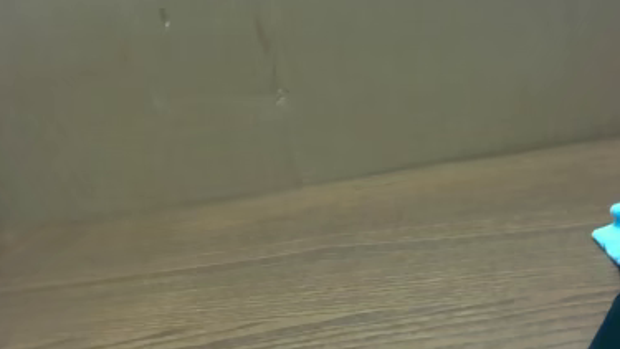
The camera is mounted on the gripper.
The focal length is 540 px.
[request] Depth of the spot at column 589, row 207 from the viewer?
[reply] Roughly 47.1 cm.
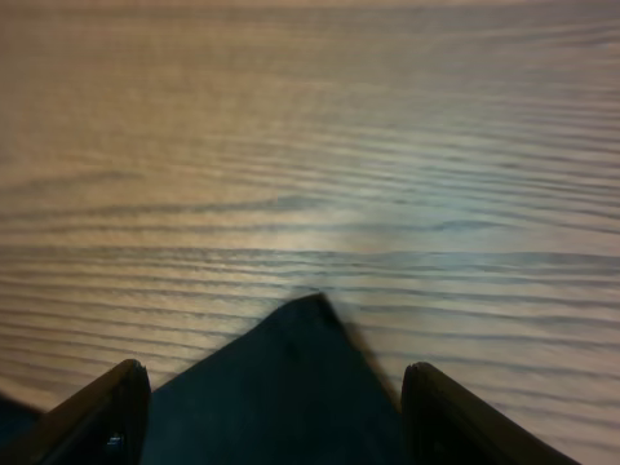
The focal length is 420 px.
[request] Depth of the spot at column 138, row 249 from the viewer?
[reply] Roughly 20.4 cm.
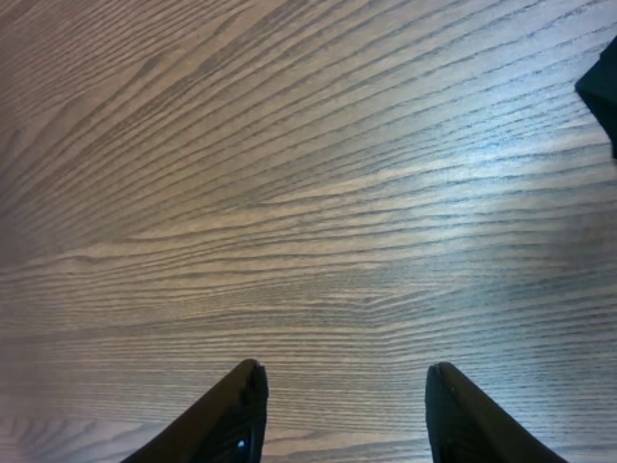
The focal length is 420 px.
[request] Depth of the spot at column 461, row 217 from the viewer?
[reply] Roughly 22.3 cm.
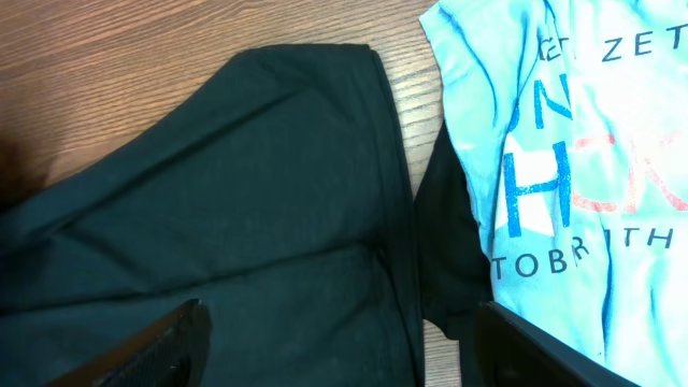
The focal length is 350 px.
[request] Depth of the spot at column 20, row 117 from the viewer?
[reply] Roughly 34.1 cm.
